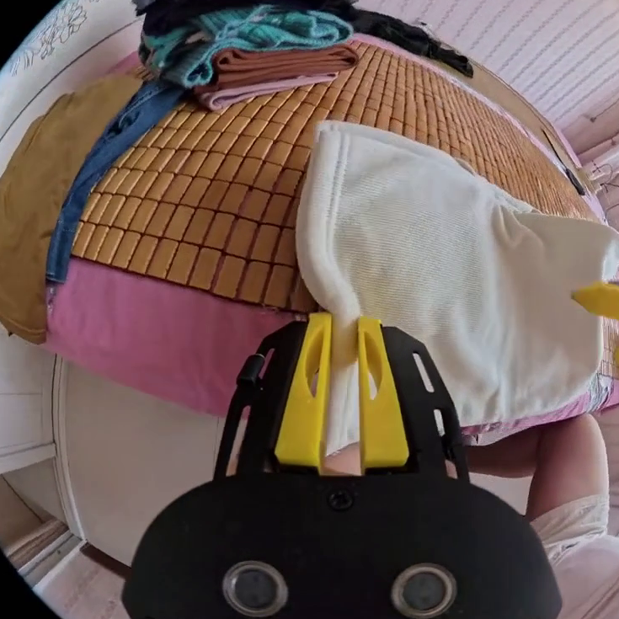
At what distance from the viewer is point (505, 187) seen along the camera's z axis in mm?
377

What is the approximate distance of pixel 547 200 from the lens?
43.1cm

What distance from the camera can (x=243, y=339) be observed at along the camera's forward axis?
0.226m

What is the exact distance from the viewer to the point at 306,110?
12.32 inches

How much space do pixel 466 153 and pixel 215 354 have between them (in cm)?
58.2

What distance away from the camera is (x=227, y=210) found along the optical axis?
24.9 centimetres

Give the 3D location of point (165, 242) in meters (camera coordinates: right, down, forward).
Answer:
(-0.159, -0.071, 0.232)

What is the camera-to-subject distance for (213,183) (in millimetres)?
256

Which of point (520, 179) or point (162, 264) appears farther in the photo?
point (520, 179)

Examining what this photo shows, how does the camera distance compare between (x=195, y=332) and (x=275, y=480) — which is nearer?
(x=275, y=480)

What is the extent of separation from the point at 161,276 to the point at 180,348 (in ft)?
0.249

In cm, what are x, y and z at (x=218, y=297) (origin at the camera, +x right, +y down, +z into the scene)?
(-9.1, -1.2, 23.0)

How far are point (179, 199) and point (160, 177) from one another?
2.16 inches

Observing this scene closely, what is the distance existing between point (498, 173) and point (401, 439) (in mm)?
630

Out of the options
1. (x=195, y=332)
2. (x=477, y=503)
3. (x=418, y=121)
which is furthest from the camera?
(x=418, y=121)

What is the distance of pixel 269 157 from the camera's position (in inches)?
10.79

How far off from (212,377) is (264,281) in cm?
10.7

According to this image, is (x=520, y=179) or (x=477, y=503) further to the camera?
(x=520, y=179)

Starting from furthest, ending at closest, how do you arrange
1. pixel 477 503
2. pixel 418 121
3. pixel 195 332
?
pixel 418 121
pixel 195 332
pixel 477 503

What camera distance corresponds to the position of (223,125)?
0.281 m

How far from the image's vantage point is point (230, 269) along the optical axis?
23.5cm

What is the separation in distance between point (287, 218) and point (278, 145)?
12.7 centimetres

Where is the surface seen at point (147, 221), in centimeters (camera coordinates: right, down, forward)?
(-19.1, -10.0, 23.5)
